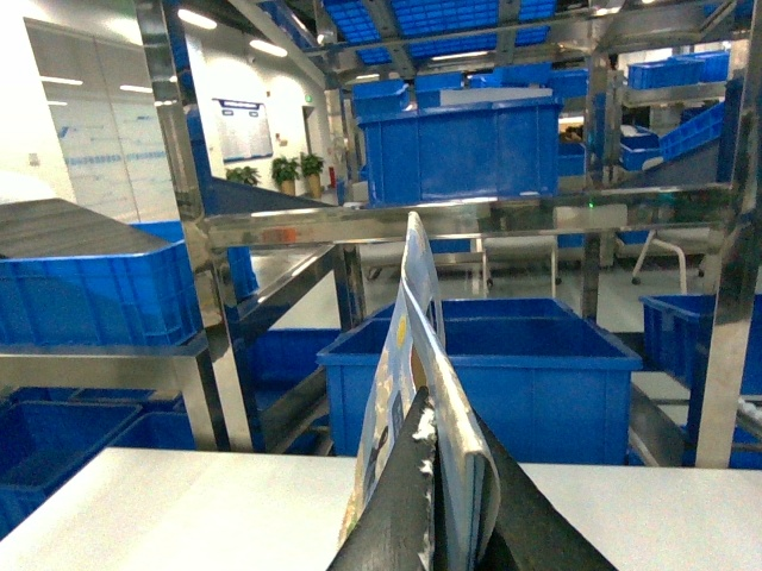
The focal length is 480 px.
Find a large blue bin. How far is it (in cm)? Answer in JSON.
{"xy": [478, 149], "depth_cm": 82.7}
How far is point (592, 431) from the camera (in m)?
0.679
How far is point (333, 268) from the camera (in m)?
1.347
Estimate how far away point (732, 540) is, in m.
0.499
